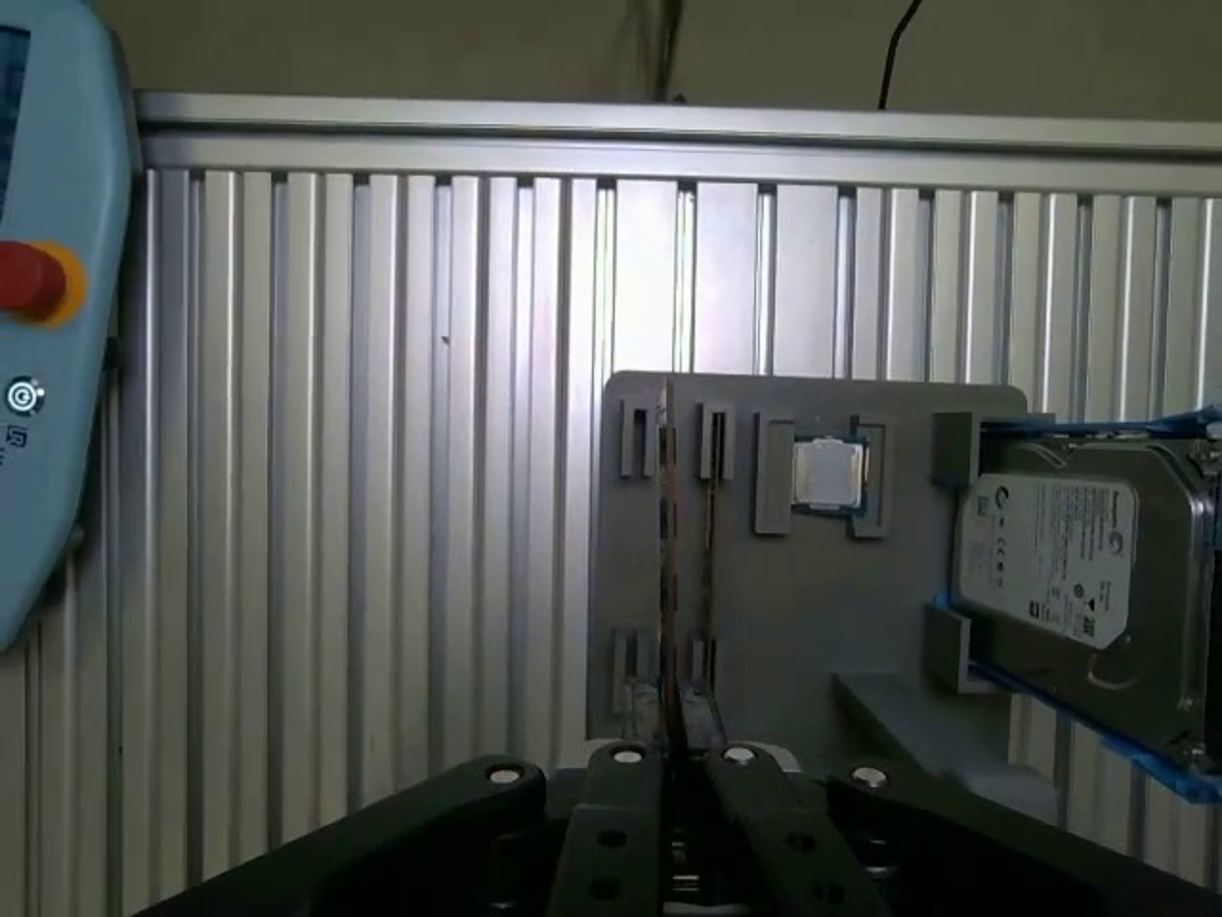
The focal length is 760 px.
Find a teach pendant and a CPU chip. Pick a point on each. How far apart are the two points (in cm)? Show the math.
Teach pendant: pixel (39, 383), depth ≈ 32.5 cm
CPU chip: pixel (825, 472), depth ≈ 35.4 cm
Gap across the image ≈ 35.2 cm
Depth gap = 35.4 − 32.5 = 2.9 cm
Total distance = √(gap across the image² + depth gap²) = √(35.2² + 2.9²) = 35.3 cm
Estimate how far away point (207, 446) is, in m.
0.366
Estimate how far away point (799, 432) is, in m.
0.361
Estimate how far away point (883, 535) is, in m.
0.354
